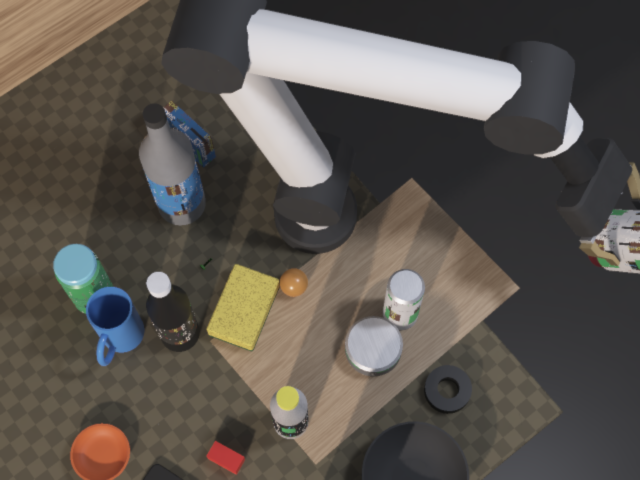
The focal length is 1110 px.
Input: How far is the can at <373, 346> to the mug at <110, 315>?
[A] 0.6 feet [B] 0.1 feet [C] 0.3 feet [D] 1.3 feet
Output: [D]
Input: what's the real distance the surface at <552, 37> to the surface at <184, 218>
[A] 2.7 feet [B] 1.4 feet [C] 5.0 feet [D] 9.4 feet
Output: [C]
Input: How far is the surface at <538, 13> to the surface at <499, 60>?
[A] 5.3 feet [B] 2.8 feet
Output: [A]
